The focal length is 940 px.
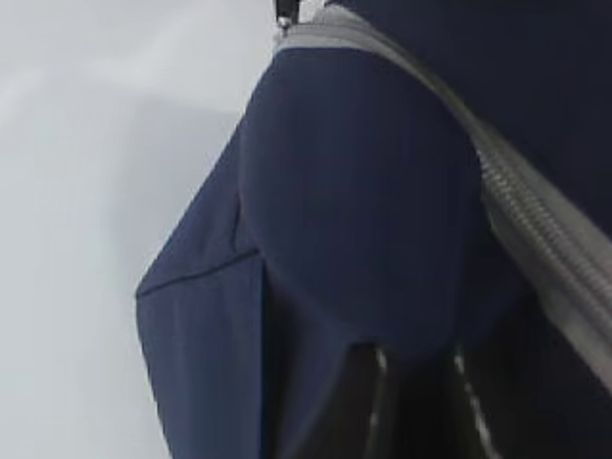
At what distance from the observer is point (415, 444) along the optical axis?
0.100m

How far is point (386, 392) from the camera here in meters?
0.100

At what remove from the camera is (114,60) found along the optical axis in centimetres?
38.7

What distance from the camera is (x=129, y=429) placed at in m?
0.348

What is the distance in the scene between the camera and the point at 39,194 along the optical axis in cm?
37.4

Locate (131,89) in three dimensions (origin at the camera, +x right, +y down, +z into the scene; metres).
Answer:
(-0.069, -0.056, 0.382)

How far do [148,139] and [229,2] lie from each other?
0.066 meters

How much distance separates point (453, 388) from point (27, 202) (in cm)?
30.0

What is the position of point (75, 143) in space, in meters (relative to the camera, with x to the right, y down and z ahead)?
(-0.089, -0.034, 0.378)

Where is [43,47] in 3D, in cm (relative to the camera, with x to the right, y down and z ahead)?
(-10.5, -7.4, 39.2)

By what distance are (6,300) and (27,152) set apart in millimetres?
58

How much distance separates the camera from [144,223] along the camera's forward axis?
366 millimetres

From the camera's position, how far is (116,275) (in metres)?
0.363

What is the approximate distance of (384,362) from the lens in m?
0.108

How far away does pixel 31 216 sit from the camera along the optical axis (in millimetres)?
373

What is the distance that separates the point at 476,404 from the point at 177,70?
1.004 ft
